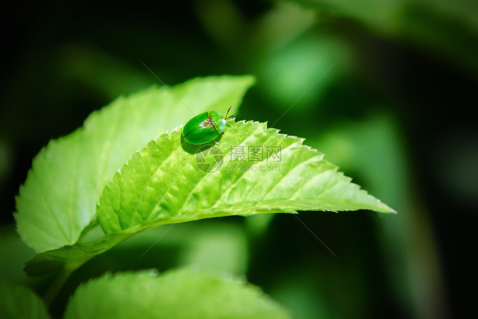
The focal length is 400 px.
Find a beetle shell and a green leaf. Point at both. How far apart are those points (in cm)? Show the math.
Beetle shell: at (204, 127), depth ≈ 6.9 cm
Green leaf: at (214, 193), depth ≈ 6.2 cm
Offset in the image plane ≈ 1.1 cm
Depth offset = 6.9 - 6.2 = 0.7 cm
Distance = √(offset in the image plane² + depth offset²) = √(1.1² + 0.7²) = 1.3 cm
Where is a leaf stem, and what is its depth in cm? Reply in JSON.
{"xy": [60, 281], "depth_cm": 6.5}
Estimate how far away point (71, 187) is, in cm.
7.3
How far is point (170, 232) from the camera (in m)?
0.090
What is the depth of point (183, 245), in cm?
8.9
